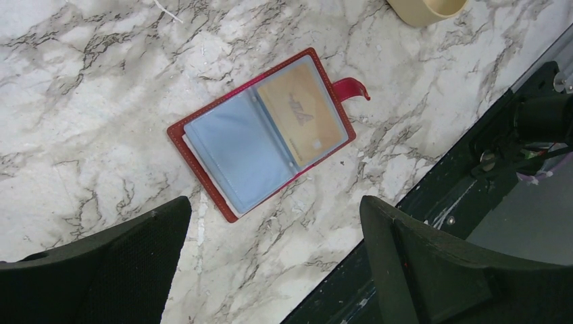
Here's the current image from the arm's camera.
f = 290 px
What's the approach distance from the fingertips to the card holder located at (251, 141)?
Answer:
107 millimeters or so.
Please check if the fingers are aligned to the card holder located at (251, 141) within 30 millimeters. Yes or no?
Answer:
no
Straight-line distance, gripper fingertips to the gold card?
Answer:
153 millimeters from the fingertips.
